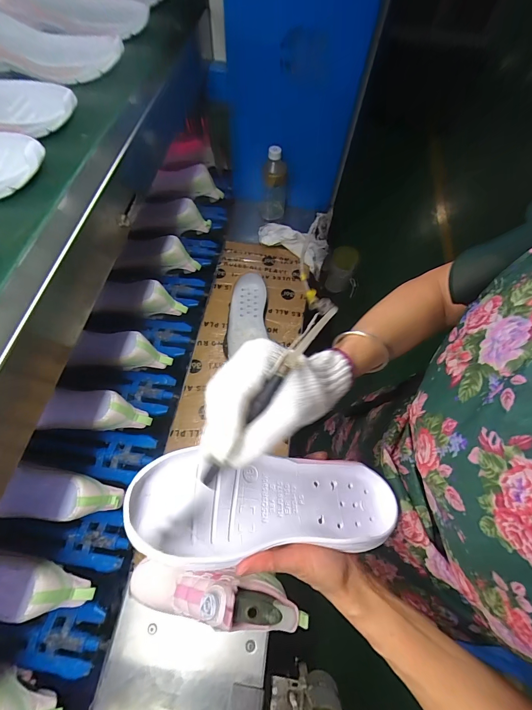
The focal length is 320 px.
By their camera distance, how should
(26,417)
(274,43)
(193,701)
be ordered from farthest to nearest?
(26,417) > (274,43) > (193,701)

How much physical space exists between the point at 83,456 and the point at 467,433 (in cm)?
65.3

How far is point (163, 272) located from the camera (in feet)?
2.611

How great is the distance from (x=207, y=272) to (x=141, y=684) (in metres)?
0.775

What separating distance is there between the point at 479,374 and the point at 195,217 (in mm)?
752

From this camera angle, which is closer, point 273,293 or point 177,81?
point 177,81

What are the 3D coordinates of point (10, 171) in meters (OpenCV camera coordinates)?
(-0.275, -0.197, 0.345)

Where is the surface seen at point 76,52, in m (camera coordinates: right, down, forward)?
(-0.271, -0.432, 0.458)

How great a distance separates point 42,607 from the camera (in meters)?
0.456

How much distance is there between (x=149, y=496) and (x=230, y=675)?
43.0 cm

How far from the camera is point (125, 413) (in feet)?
1.940

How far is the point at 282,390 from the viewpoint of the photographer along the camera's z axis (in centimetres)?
25.8

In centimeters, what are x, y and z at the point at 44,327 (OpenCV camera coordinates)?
(-43.7, -5.4, 63.2)

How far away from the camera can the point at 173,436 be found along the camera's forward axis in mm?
623

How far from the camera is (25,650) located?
1.641 feet

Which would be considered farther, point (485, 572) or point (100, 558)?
point (100, 558)

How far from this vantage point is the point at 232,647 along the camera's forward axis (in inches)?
19.54

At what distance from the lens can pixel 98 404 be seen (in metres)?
0.587

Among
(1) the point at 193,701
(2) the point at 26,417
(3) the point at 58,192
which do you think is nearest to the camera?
(3) the point at 58,192

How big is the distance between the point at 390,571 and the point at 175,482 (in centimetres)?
28.7

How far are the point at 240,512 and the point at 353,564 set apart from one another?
4.79 inches

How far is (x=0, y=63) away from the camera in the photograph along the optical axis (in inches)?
17.69

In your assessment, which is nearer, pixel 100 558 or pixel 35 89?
pixel 35 89
